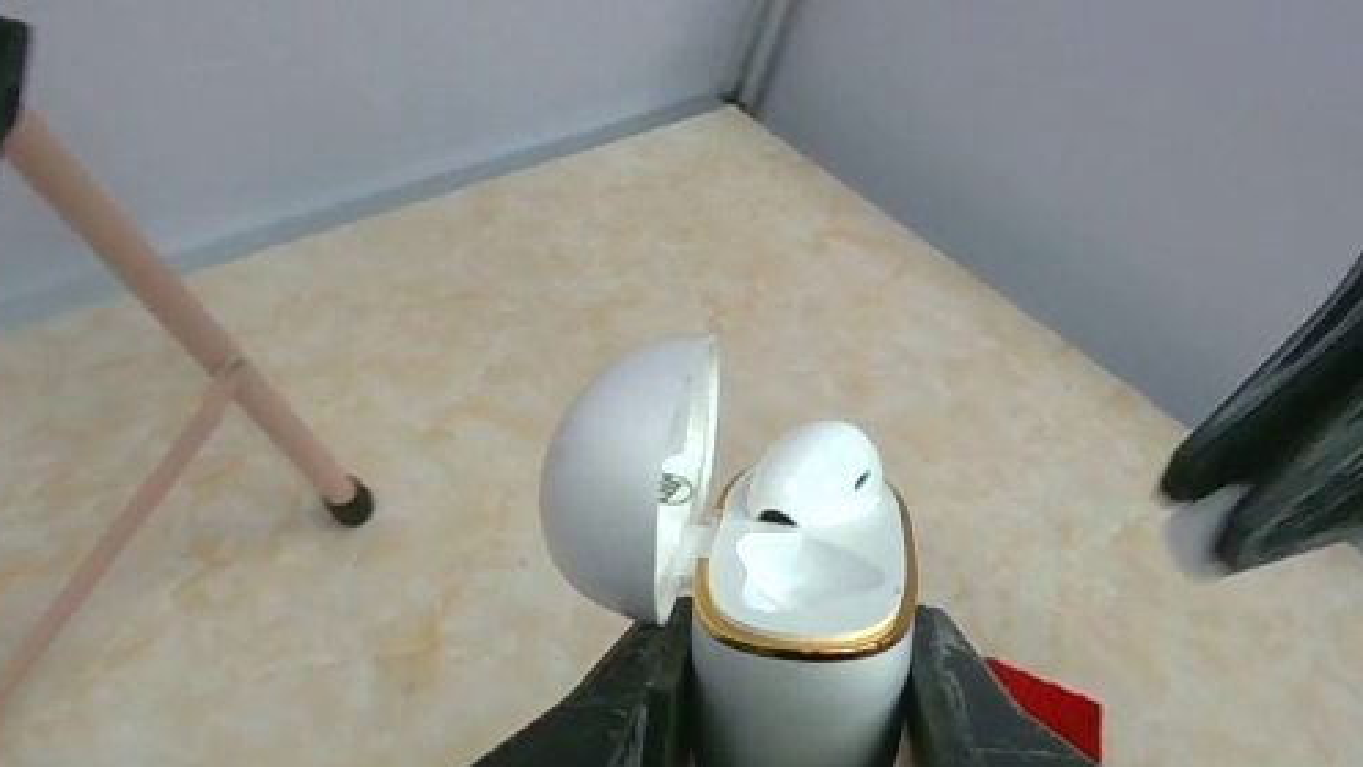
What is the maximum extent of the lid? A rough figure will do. The longest side of the lid is approximately 3cm.
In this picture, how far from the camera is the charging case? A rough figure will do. The z-distance from the camera to the charging case is 12cm.
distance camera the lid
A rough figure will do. Seen from the camera, the lid lies at a depth of 12cm.
